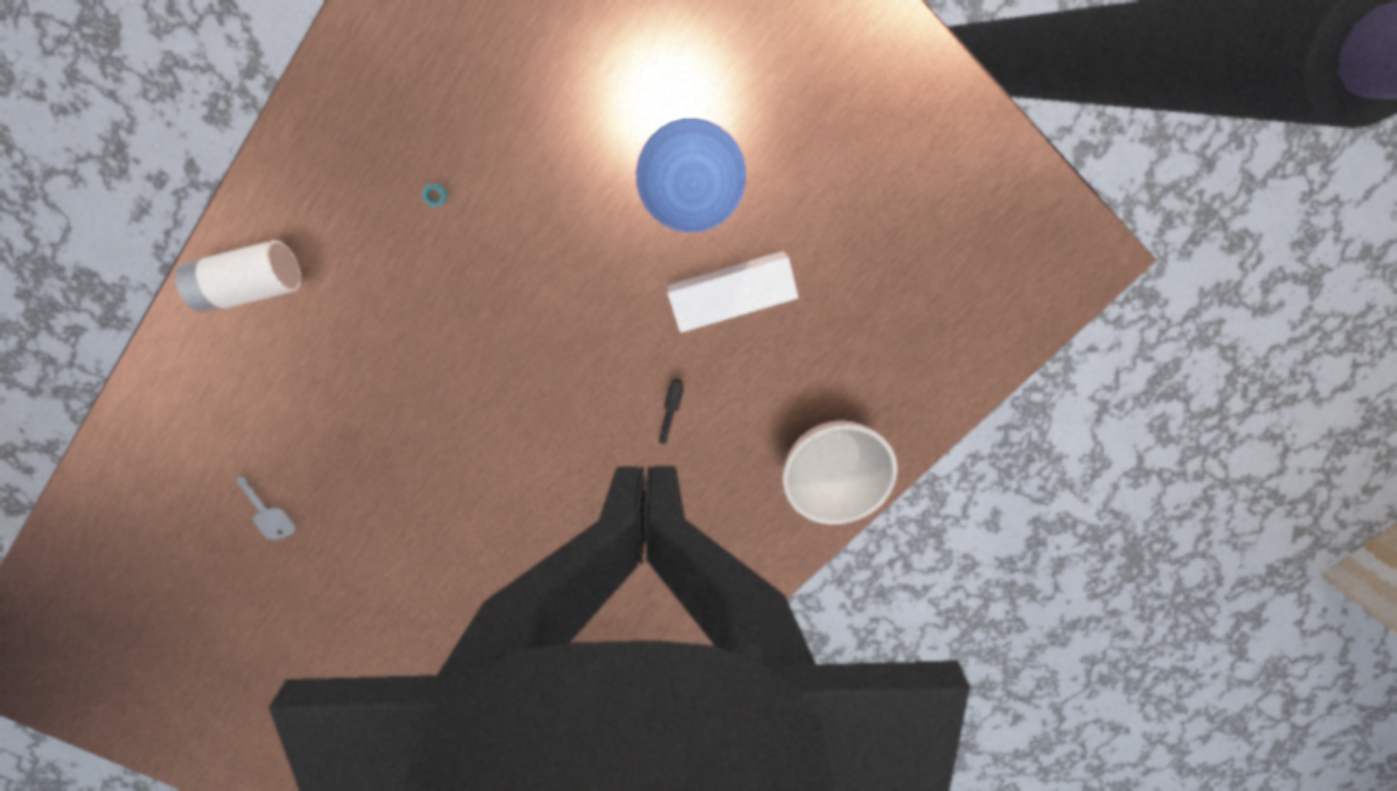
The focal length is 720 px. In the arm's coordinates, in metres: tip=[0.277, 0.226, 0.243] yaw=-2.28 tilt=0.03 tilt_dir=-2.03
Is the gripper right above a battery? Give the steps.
Battery: pixel (238, 277)
Where the gripper would land: (653, 217)
Error right in the picture ≈ -0.257 m
Error up in the picture ≈ -0.024 m
Picture right, in the arm's axes = (cos(yaw), sin(yaw)) = (cos(-2.28), sin(-2.28)) = (-0.651, -0.759)
Picture up, in the arm's axes = (-sin(yaw), cos(yaw)) = (0.759, -0.651)
Move = error right * picture right + error up * picture up = -0.257 * (-0.651, -0.759) + (-0.024) * (0.759, -0.651) = (0.149, 0.211) m
Target = tip + move = (0.277, 0.226) + (0.149, 0.211) = (0.426, 0.437) m
Length of the move = sqrt(0.149^2 + 0.211^2) = 0.258 m
Lined up (within 0.02 m)? 0.258 >= 0.02, so no
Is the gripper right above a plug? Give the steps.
Plug: pixel (671, 407)
Where the gripper would land: (653, 217)
Error right in the picture ≈ 0.007 m
Error up in the picture ≈ -0.135 m
Picture right, in the arm's axes = (cos(yaw), sin(yaw)) = (cos(-2.28), sin(-2.28)) = (-0.651, -0.759)
Picture up, in the arm's axes = (-sin(yaw), cos(yaw)) = (0.759, -0.651)
Move = error right * picture right + error up * picture up = 0.007 * (-0.651, -0.759) + (-0.135) * (0.759, -0.651) = (-0.107, 0.083) m
Target = tip + move = (0.277, 0.226) + (-0.107, 0.083) = (0.170, 0.309) m
Length of the move = sqrt((-0.107)^2 + 0.083^2) = 0.135 m
Lined up (within 0.02 m)? 0.135 >= 0.02, so no
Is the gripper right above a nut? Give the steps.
Nut: pixel (442, 195)
Where the gripper would land: (653, 217)
Error right in the picture ≈ -0.133 m
Error up in the picture ≈ 0.018 m
Picture right, in the arm's axes = (cos(yaw), sin(yaw)) = (cos(-2.28), sin(-2.28)) = (-0.651, -0.759)
Picture up, in the arm's axes = (-sin(yaw), cos(yaw)) = (0.759, -0.651)
Move = error right * picture right + error up * picture up = -0.133 * (-0.651, -0.759) + 0.018 * (0.759, -0.651) = (0.100, 0.089) m
Target = tip + move = (0.277, 0.226) + (0.100, 0.089) = (0.377, 0.315) m
Length of the move = sqrt(0.100^2 + 0.089^2) = 0.134 m
Lined up (within 0.02 m)? 0.134 >= 0.02, so no
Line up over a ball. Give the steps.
Ball: pixel (691, 175)
Where the gripper would land: (653, 217)
Error right in the picture ≈ 0.023 m
Error up in the picture ≈ 0.035 m
Picture right, in the arm's axes = (cos(yaw), sin(yaw)) = (cos(-2.28), sin(-2.28)) = (-0.651, -0.759)
Picture up, in the arm's axes = (-sin(yaw), cos(yaw)) = (0.759, -0.651)
Move = error right * picture right + error up * picture up = 0.023 * (-0.651, -0.759) + 0.035 * (0.759, -0.651) = (0.012, -0.040) m
Target = tip + move = (0.277, 0.226) + (0.012, -0.040) = (0.289, 0.186) m
Length of the move = sqrt(0.012^2 + (-0.040)^2) = 0.042 m
Lined up already (within 0.02 m)? 0.042 >= 0.02, so no
